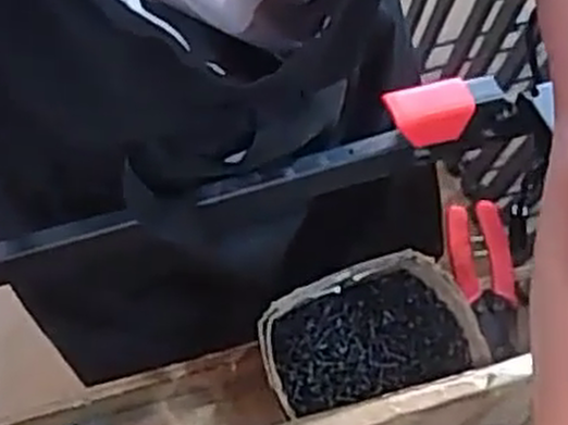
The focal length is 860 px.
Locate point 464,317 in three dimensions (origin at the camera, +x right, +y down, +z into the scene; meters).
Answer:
(0.141, 0.082, 0.693)

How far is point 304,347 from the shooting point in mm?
713

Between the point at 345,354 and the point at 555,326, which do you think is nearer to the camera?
the point at 555,326

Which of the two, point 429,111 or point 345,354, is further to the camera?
point 345,354

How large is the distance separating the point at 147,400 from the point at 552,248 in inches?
17.28

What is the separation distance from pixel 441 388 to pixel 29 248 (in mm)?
265

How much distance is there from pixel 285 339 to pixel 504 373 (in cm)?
22.6

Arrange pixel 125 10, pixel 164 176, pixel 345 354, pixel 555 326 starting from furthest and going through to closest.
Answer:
pixel 345 354 → pixel 164 176 → pixel 555 326 → pixel 125 10

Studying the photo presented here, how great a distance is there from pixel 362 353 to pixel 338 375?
2.6cm

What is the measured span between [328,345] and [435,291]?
0.097m

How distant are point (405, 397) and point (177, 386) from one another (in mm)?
275

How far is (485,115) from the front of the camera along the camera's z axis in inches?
22.32

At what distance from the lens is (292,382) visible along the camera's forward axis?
700 millimetres

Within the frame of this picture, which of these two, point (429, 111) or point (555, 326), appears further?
point (429, 111)

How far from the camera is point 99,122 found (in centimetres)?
44.7

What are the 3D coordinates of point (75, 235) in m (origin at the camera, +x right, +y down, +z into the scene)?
(-0.127, 0.014, 0.523)

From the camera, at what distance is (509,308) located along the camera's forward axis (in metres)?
0.757

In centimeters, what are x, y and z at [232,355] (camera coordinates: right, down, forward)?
(-4.4, 12.0, 72.9)

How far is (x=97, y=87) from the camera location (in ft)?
1.326

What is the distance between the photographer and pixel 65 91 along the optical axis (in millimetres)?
404

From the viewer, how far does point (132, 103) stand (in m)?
0.430

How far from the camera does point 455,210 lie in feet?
2.551

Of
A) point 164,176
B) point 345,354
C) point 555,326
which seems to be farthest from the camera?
point 345,354
